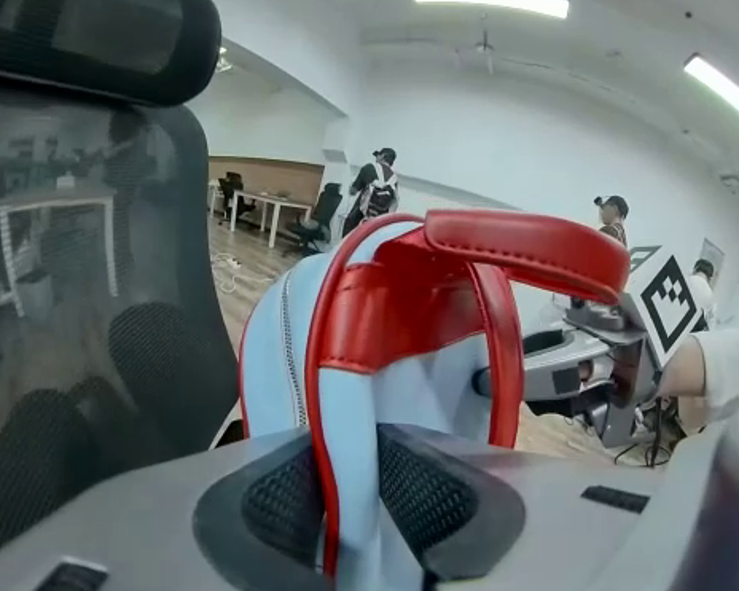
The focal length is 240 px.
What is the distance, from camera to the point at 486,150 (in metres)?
2.583

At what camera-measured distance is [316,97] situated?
255.5 centimetres

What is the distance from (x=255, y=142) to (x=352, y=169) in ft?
7.837

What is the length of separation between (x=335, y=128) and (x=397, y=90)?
104.7 cm

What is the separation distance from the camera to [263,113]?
3803 mm

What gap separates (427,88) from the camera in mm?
2626

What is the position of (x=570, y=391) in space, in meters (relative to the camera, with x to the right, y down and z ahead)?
(0.132, 0.061, 0.125)

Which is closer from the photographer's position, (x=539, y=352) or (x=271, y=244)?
(x=539, y=352)

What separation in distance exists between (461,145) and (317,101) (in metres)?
1.939

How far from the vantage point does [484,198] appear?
9.054 ft

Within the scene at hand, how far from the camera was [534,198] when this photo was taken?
97.87 inches

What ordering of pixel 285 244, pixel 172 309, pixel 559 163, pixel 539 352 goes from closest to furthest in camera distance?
pixel 539 352
pixel 172 309
pixel 559 163
pixel 285 244

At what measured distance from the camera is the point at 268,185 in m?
4.197

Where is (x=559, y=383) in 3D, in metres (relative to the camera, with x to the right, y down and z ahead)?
(0.126, 0.056, 0.130)

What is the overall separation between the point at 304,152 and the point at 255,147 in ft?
4.385

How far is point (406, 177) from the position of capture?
10.205ft

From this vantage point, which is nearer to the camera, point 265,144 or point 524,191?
point 524,191

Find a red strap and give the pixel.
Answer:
(505,360)
